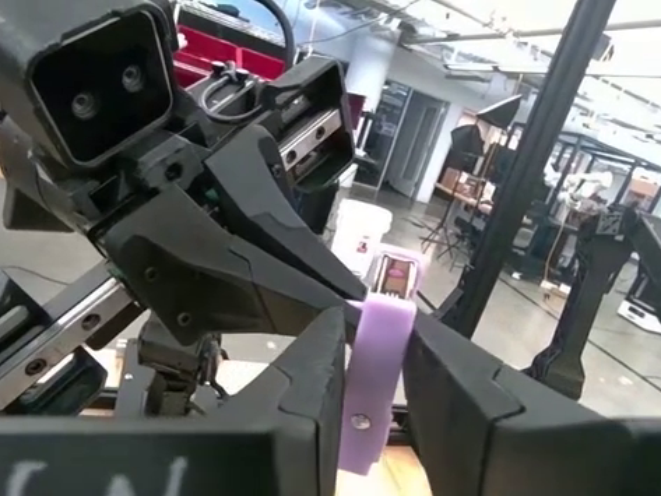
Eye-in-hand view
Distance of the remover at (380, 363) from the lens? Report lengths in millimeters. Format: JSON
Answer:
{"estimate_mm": 94}
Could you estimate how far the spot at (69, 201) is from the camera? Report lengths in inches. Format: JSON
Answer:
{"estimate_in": 6.2}
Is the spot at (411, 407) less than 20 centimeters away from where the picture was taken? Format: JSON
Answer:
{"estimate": true}
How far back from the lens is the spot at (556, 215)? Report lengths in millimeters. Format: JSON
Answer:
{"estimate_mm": 5243}
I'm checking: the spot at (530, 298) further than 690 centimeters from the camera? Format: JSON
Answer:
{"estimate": false}
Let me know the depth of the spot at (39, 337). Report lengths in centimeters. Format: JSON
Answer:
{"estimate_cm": 14.7}
